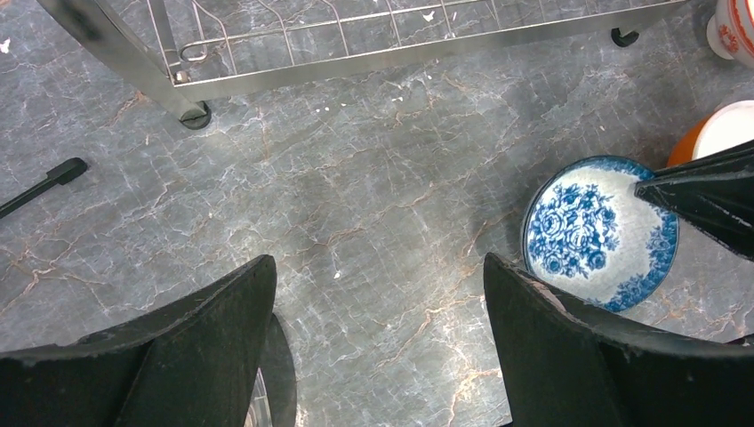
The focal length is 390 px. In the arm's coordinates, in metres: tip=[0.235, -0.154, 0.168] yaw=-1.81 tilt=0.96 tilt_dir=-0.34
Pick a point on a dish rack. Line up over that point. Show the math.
Dish rack: pixel (260, 44)
Spot straight below the gripper: (350, 251)
Gap right in the image ~ -0.071 m
Gap up in the image ~ 0.162 m
Image right, in the arm's axes = (cos(yaw), sin(yaw)) = (cos(-1.81), sin(-1.81)) = (-0.237, -0.972)
Image up, in the arm's axes = (-sin(yaw), cos(yaw)) = (0.972, -0.237)
Move = gap right * image right + gap up * image up = -0.071 * (-0.237, -0.972) + 0.162 * (0.972, -0.237) = (0.174, 0.031) m
New position = tip + move = (0.235, -0.154) + (0.174, 0.031) = (0.409, -0.123) m
Distance to move = sqrt(0.174**2 + 0.031**2) = 0.177 m
Lined up already (within 0.02 m)? 0.177 >= 0.02, so no
